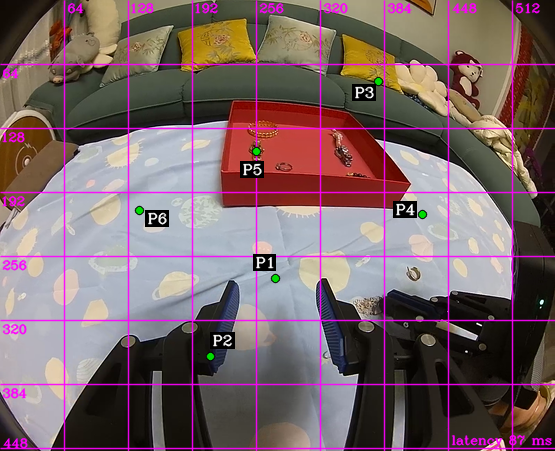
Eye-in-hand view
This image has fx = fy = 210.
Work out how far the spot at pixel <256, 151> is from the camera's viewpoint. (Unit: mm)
Roughly 306 mm.
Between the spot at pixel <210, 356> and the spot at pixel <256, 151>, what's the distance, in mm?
Roughly 293 mm.
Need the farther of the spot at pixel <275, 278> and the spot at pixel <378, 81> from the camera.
The spot at pixel <378, 81>.
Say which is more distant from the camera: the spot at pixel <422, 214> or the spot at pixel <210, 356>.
The spot at pixel <422, 214>.
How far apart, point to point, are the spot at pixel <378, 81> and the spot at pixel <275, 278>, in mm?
Roughly 1352 mm.
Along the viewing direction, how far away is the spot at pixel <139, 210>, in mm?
Roughly 221 mm.
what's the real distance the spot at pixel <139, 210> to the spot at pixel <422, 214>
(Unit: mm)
Roughly 398 mm.
